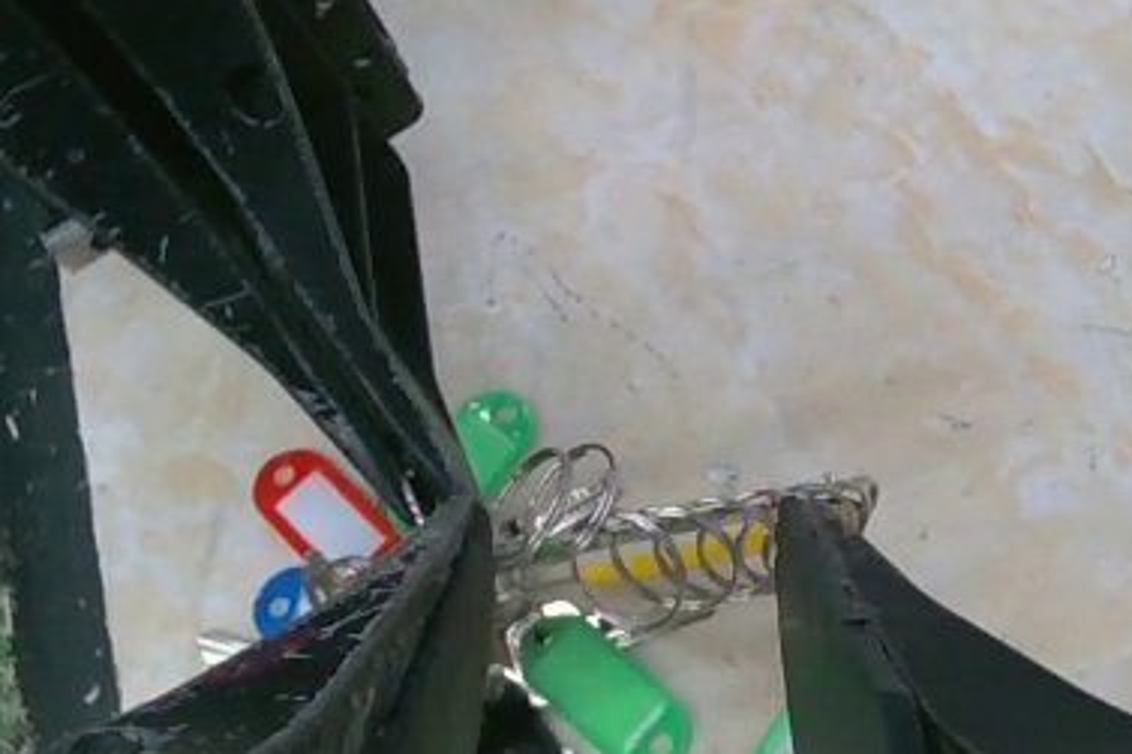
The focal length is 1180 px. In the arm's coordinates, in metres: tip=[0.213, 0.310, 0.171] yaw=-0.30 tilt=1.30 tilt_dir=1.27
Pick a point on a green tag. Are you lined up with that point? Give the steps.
Green tag: pixel (496, 419)
Where the gripper would land if it went straight down: (638, 699)
Offset right in the image ≈ -0.040 m
Offset up in the image ≈ 0.075 m
Image right, in the arm's axes = (cos(yaw), sin(yaw)) = (cos(-0.30), sin(-0.30)) = (0.955, -0.296)
Image up, in the arm's axes = (-sin(yaw), cos(yaw)) = (0.296, 0.955)
Move = offset right × image right + offset up × image up = -0.040 × (0.955, -0.296) + 0.075 × (0.296, 0.955) = (-0.016, 0.083) m
New position = tip + move = (0.213, 0.310) + (-0.016, 0.083) = (0.197, 0.393) m
Distance to move = √((-0.016)² + 0.083²) = 0.085 m
Lined up (within 0.02 m)? 0.085 ≥ 0.02, so no
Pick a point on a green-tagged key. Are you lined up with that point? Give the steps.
Green-tagged key: pixel (596, 683)
Where the gripper would land if it went straight down: (638, 699)
Offset right in the image ≈ -0.011 m
Offset up in the image ≈ 0.004 m
Image right, in the arm's axes = (cos(yaw), sin(yaw)) = (cos(-0.30), sin(-0.30)) = (0.955, -0.296)
Image up, in the arm's axes = (-sin(yaw), cos(yaw)) = (0.296, 0.955)
Move = offset right × image right + offset up × image up = -0.011 × (0.955, -0.296) + 0.004 × (0.296, 0.955) = (-0.009, 0.007) m
New position = tip + move = (0.213, 0.310) + (-0.009, 0.007) = (0.204, 0.317) m
Distance to move = √((-0.009)² + 0.007²) = 0.011 m
Lined up (within 0.02 m)? 0.011 < 0.02, so yes
